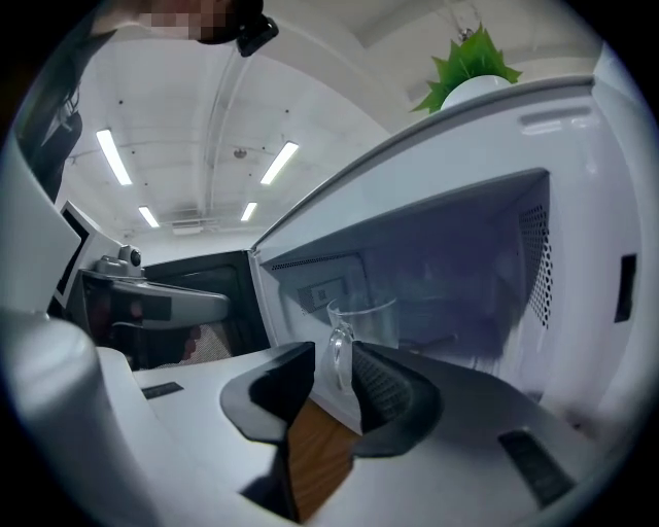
In this image, the depth of the point at (x=286, y=208) is roughly 6.3 m.
Comparing the point at (x=331, y=141) with the point at (x=348, y=154), the nearer to the camera is the point at (x=331, y=141).
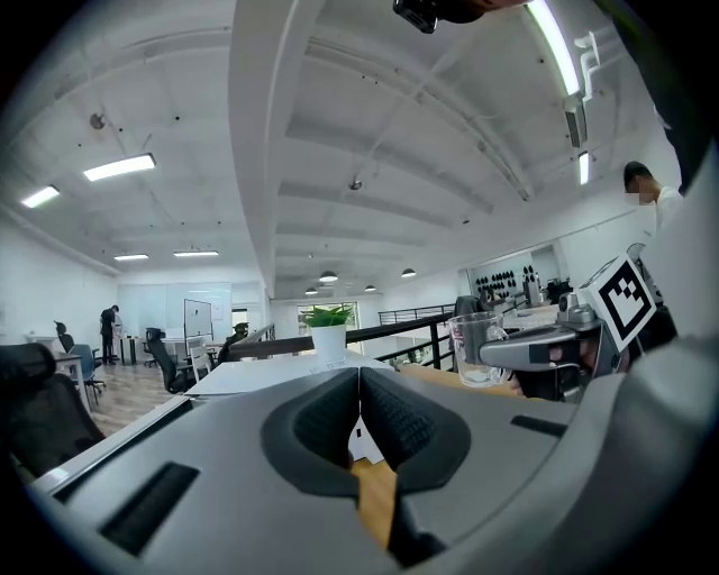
In this image, the depth of the point at (x=504, y=236) is roughly 5.5 m.
Comparing the point at (x=233, y=193) with the point at (x=470, y=256), the nearer to the camera is the point at (x=233, y=193).
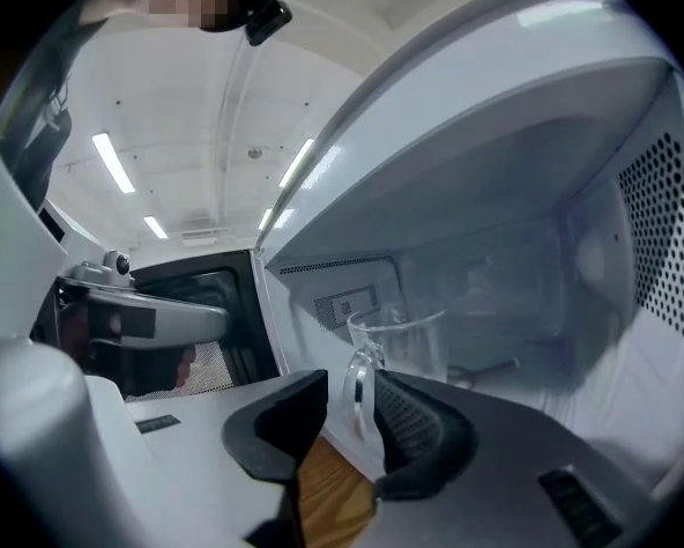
In this image, the depth of the point at (x=251, y=369) is roughly 0.2 m.
Comparing the point at (x=224, y=347) with the point at (x=325, y=162), the nearer to the camera is the point at (x=325, y=162).
